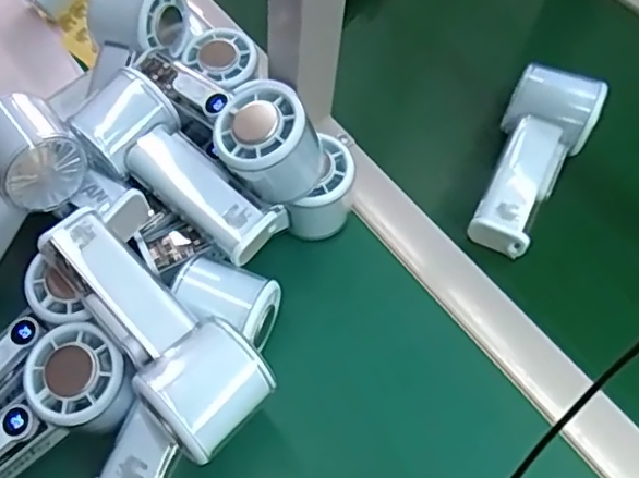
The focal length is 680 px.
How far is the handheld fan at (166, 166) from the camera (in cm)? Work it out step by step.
Endpoints: (93, 95), (256, 252)
True size ≈ 14.3 cm
Size in the image = √((256 − 93)² + (252 − 95)²) = 226 px
Distance = focal length × true size / size in the image = 680 × 14.3 / 226 = 43.0 cm
